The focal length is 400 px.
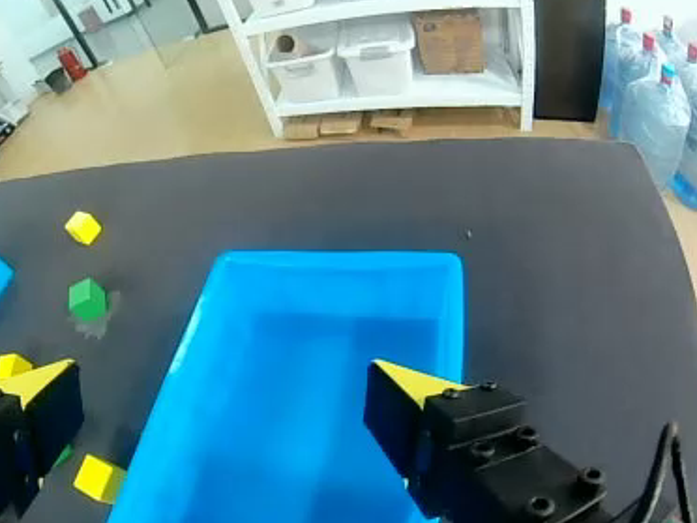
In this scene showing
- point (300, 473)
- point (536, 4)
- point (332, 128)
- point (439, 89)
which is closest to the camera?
point (300, 473)

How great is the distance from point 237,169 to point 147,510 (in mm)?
381

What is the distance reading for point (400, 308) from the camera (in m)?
0.284

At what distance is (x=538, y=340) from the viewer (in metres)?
0.274

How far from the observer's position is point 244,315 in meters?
0.304

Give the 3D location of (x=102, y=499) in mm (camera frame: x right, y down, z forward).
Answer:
(-164, 185, 213)

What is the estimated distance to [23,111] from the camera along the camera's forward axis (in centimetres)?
294.5

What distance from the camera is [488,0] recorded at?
3.492ft

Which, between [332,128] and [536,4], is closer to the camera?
[536,4]

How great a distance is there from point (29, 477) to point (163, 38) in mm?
3834

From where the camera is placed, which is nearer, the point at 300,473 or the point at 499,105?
the point at 300,473

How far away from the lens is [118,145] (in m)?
2.016

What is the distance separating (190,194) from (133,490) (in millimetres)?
354

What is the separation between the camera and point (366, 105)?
1500mm

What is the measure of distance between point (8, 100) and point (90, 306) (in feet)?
15.014

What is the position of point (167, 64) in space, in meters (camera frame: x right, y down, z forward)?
(-1.383, -1.599, 2.663)

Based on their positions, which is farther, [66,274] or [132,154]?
[132,154]

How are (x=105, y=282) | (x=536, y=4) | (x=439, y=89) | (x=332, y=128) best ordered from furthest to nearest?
(x=332, y=128)
(x=439, y=89)
(x=536, y=4)
(x=105, y=282)

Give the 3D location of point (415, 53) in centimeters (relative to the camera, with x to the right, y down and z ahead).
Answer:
(32.8, -85.3, 150.3)

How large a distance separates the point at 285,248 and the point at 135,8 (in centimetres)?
355.2

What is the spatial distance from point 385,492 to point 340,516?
0.105ft

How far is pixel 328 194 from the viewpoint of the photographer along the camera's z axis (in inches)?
15.78

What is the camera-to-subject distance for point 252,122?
183.5cm
